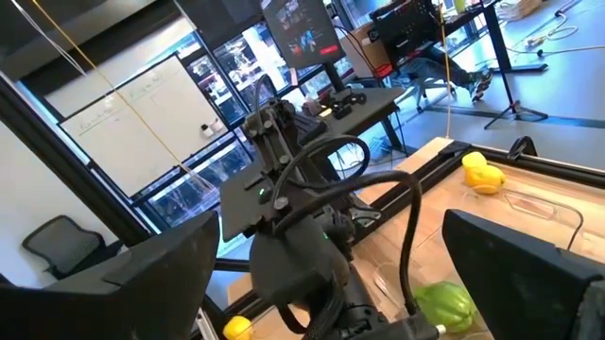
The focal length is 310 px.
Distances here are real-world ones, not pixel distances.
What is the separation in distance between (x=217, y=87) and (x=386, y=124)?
1842mm

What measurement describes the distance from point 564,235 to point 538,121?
221.7cm

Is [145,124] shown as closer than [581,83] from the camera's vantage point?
No

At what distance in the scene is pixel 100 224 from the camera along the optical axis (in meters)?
3.280

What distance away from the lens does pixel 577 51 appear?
2778mm

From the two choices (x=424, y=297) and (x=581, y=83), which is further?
(x=581, y=83)

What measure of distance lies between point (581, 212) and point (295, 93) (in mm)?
2854

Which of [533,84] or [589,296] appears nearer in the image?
[589,296]

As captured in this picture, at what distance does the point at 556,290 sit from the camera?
0.212 ft

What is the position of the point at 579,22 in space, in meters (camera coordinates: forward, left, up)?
(3.196, -2.846, 1.573)

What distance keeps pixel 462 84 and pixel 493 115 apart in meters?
0.603

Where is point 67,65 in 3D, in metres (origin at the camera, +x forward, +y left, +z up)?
(3.059, 2.431, 1.072)

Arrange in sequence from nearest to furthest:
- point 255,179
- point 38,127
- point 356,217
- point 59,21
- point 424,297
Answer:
point 424,297
point 38,127
point 356,217
point 255,179
point 59,21

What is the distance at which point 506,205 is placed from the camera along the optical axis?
596 mm

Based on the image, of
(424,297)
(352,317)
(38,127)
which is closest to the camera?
(352,317)

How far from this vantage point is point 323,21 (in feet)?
3.175

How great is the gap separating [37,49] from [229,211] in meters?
3.209

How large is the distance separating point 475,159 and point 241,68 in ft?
10.207

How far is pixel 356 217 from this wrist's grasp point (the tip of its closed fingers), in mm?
663

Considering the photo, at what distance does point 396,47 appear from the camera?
235.4 cm

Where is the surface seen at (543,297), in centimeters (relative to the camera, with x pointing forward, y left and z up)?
(6.8, -5.2, -2.8)

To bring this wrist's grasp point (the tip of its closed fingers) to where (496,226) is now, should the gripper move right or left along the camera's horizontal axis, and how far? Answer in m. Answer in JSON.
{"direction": "right", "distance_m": 0.045}

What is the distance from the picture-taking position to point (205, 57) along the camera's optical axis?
3261 mm

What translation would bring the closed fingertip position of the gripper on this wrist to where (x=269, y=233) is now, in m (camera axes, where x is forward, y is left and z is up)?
(0.135, 0.041, -0.031)

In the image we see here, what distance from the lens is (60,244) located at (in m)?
3.109

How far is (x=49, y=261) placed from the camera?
3.003 m

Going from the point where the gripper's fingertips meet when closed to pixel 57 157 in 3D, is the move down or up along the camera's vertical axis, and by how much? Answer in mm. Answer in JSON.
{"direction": "up", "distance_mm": 44}
